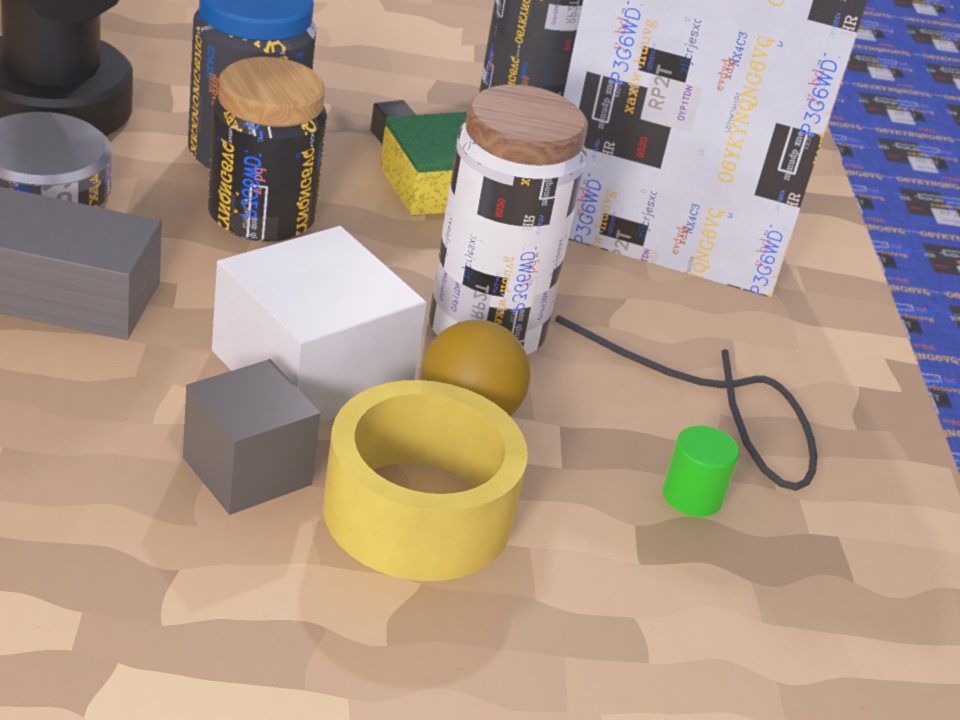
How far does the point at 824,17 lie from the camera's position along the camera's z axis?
2.964 feet

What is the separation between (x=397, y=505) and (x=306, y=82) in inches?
12.75

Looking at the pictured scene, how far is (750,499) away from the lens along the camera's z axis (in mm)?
853

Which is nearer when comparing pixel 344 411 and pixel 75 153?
pixel 344 411

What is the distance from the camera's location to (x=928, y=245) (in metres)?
2.47

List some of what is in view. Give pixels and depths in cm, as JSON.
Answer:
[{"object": "jar", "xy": [267, 149], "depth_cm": 93.3}, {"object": "can", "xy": [55, 157], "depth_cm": 95.6}]

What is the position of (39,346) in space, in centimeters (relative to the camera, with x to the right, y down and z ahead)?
(-24.5, -0.8, 86.5)

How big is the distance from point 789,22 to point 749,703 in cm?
40.4

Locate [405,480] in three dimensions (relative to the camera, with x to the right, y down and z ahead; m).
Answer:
(-0.039, 0.064, 0.823)

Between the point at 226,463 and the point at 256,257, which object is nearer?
the point at 226,463

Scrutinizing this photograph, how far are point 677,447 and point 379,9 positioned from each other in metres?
0.59

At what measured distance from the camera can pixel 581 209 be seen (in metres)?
1.02

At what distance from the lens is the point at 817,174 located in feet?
3.81

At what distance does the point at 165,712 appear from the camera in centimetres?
68.0

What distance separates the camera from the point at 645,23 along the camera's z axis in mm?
936

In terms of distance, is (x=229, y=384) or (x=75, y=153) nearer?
(x=229, y=384)

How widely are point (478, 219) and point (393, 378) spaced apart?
100 mm

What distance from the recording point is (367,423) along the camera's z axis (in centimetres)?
79.6
